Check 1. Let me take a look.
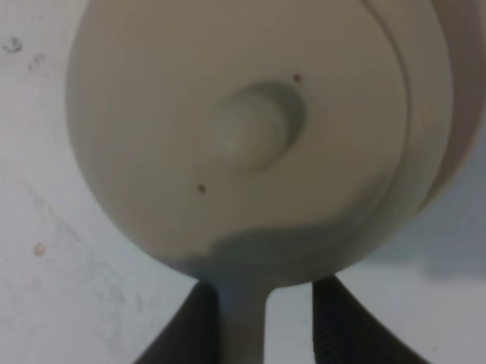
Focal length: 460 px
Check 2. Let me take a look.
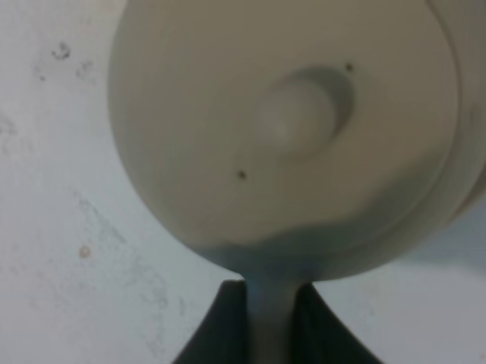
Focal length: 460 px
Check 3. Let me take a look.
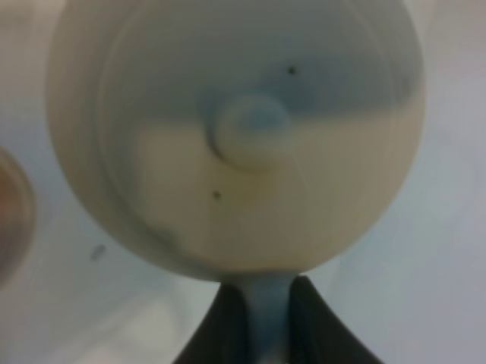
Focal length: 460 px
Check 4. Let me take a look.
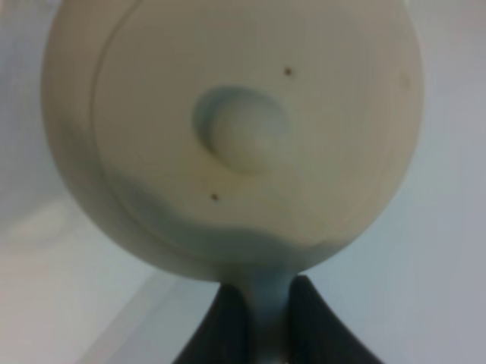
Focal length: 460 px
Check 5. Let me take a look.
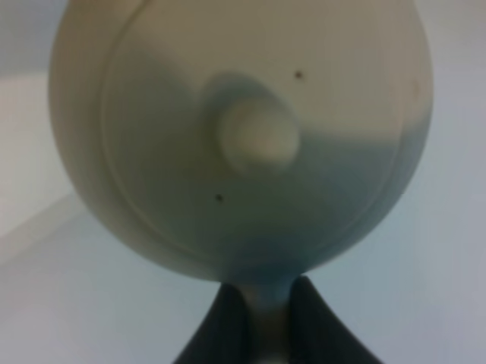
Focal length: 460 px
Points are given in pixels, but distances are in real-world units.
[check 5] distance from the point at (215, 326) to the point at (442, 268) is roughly 31.6 centimeters
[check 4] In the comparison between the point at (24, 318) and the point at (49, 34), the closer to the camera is the point at (49, 34).
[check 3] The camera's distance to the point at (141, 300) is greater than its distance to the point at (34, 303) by 4.7 centimeters.
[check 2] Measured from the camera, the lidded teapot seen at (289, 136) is 10.0 centimeters away.
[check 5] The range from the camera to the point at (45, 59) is 20.1 centimeters.
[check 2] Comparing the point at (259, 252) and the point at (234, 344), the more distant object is the point at (259, 252).
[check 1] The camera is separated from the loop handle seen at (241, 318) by 10.7 centimeters.
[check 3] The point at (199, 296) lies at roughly 27.3 centimeters from the camera.
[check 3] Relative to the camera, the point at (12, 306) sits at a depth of 18.1 centimeters.
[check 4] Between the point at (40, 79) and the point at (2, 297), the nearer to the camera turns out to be the point at (40, 79).
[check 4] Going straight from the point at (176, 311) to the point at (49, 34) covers 28.9 centimeters.
